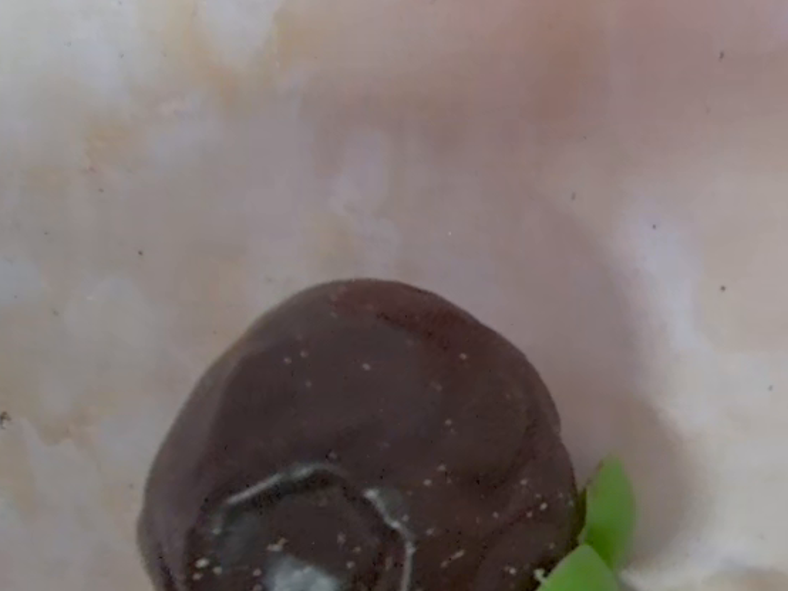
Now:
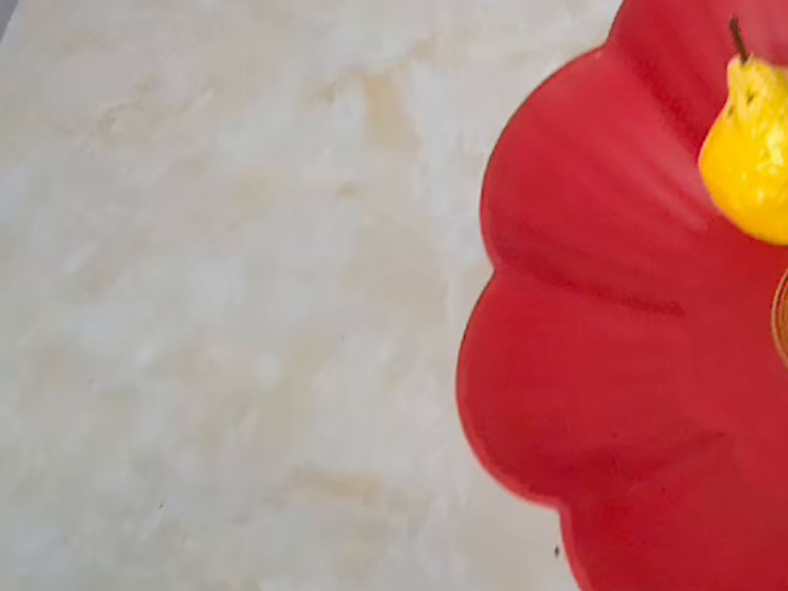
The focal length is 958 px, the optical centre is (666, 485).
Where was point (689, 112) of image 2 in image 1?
out of view
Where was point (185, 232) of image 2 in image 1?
out of view
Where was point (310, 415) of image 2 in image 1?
out of view
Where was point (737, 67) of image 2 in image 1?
out of view
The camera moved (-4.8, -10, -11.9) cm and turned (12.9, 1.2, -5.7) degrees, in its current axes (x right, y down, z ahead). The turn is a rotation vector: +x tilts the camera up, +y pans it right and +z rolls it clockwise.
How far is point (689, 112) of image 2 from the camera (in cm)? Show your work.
Match in image 1: out of view, so can't triangulate
Depth ~ 34.8 cm
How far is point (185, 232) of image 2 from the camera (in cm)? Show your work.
Match in image 1: out of view, so can't triangulate
Depth ~ 46.2 cm
